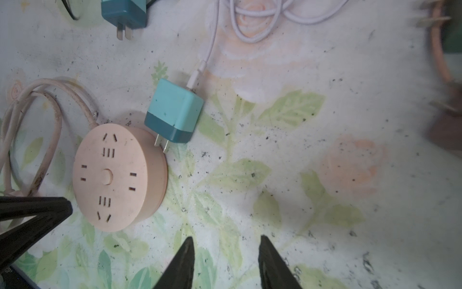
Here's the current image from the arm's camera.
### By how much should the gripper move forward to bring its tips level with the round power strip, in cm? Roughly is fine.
7cm

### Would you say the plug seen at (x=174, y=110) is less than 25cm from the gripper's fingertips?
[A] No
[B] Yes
[B] Yes

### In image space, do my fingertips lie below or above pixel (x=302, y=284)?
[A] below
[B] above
[B] above

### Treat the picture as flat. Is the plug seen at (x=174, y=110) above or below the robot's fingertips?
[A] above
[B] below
[A] above

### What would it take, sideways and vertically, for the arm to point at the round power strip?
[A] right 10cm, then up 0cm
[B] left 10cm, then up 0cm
[B] left 10cm, then up 0cm

